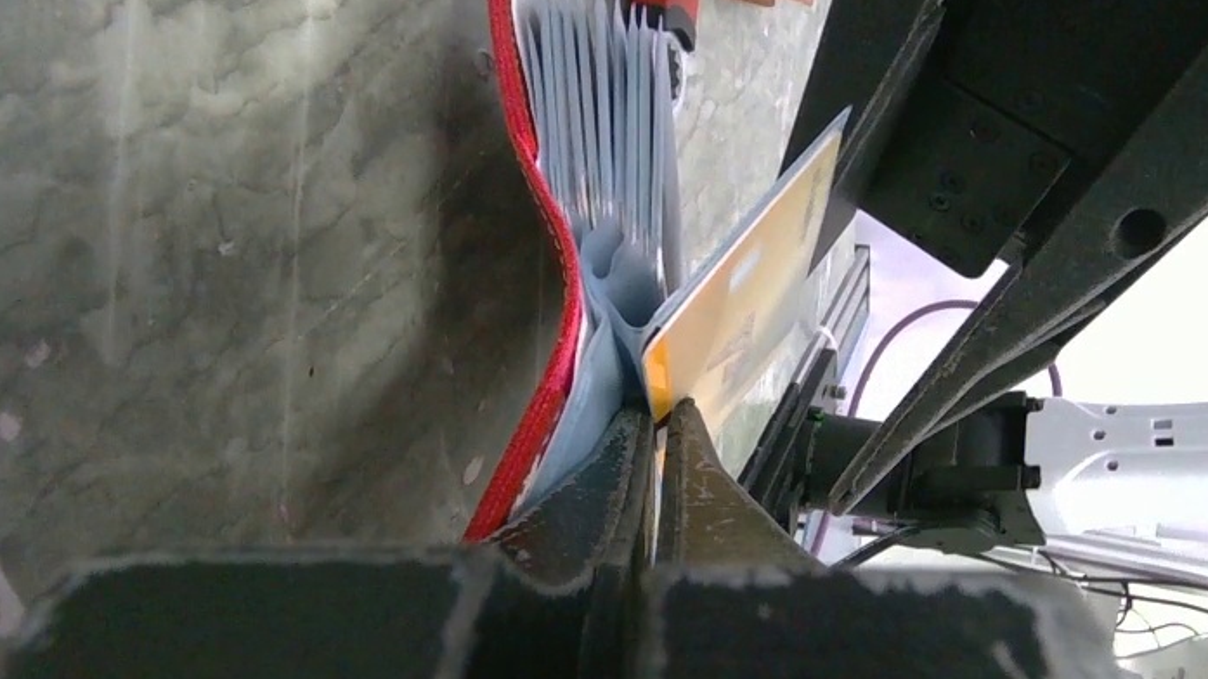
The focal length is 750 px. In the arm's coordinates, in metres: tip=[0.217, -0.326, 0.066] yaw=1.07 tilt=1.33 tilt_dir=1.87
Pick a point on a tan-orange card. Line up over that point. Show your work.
Tan-orange card: pixel (746, 278)
Spot straight below the gripper: (444, 392)
Gap right in the picture ≈ -0.004 m
Gap up in the picture ≈ 0.028 m
Picture right, in the arm's axes = (cos(yaw), sin(yaw)) = (cos(1.07), sin(1.07)) = (0.480, 0.877)
Picture up, in the arm's axes = (-sin(yaw), cos(yaw)) = (-0.877, 0.480)
Move = gap right × picture right + gap up × picture up = -0.004 × (0.480, 0.877) + 0.028 × (-0.877, 0.480) = (-0.026, 0.010) m
Goal = tip + move = (0.217, -0.326) + (-0.026, 0.010) = (0.191, -0.316) m
Distance to move = √((-0.026)² + 0.010²) = 0.028 m
Lined up before the move (within 0.02 m)? 0.028 ≥ 0.02, so no
